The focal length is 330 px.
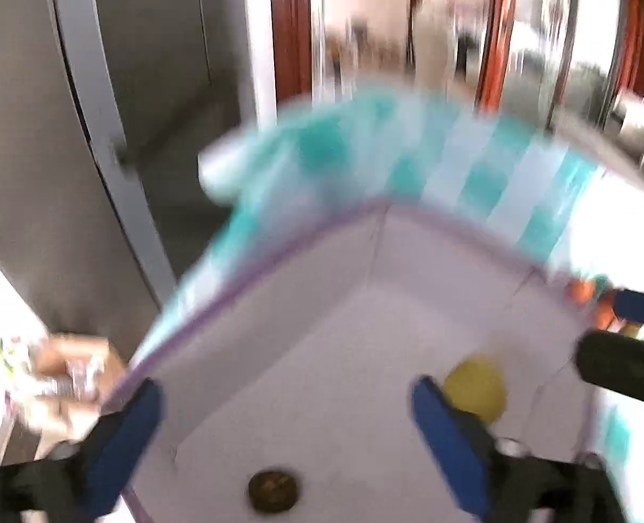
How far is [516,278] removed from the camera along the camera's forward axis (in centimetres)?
26.7

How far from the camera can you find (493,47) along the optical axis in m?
0.885

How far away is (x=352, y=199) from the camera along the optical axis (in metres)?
0.320

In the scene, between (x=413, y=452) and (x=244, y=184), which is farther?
(x=244, y=184)

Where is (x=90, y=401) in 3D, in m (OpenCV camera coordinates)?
(-0.711, 0.421, 0.764)

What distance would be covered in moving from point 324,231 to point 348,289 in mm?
102

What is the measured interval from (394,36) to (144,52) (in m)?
4.868

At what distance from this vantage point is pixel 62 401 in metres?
0.706

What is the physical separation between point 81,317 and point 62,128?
23.39 inches

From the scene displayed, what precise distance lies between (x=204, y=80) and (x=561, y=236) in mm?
744

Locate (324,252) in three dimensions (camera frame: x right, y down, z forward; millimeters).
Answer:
(2, -8, 291)

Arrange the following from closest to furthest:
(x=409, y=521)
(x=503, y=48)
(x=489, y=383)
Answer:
(x=409, y=521) → (x=489, y=383) → (x=503, y=48)

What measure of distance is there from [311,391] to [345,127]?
24.6cm

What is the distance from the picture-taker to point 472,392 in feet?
0.801

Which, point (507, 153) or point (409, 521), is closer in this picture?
point (409, 521)

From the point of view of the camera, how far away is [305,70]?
40.42 inches

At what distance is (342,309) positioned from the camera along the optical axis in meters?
0.364

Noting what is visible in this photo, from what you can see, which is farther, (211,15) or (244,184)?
(211,15)

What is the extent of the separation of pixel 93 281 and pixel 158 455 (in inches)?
21.94

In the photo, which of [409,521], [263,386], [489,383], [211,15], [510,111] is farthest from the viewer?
[510,111]

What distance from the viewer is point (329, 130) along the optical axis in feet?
0.920

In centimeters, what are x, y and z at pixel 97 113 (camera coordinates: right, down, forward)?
(-29.4, -21.1, 33.8)

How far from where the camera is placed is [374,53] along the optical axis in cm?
465.2
